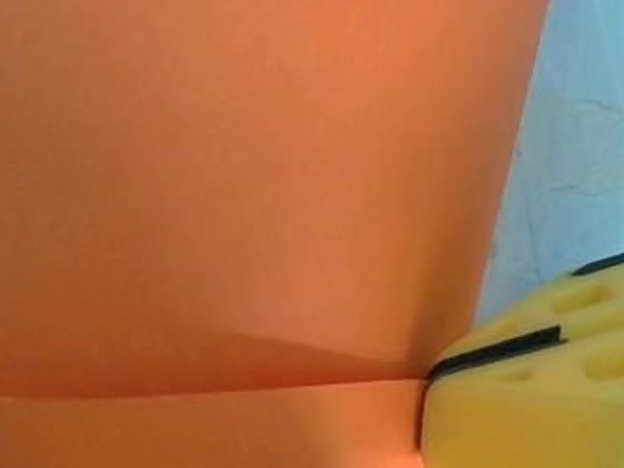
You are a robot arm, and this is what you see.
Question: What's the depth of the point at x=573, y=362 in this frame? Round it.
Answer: 0.10 m

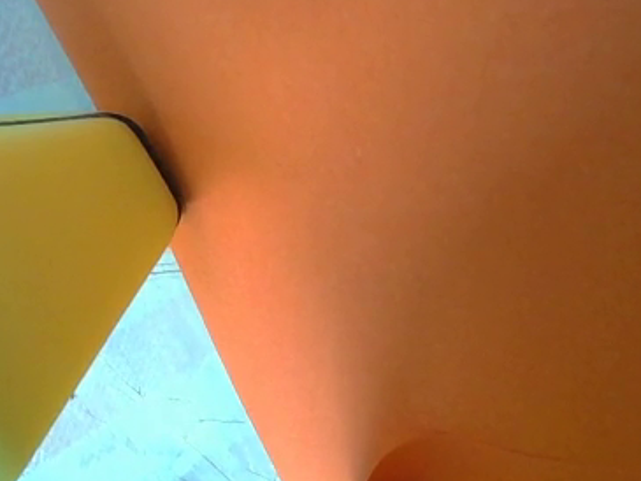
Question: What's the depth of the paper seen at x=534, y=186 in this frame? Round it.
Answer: 0.05 m

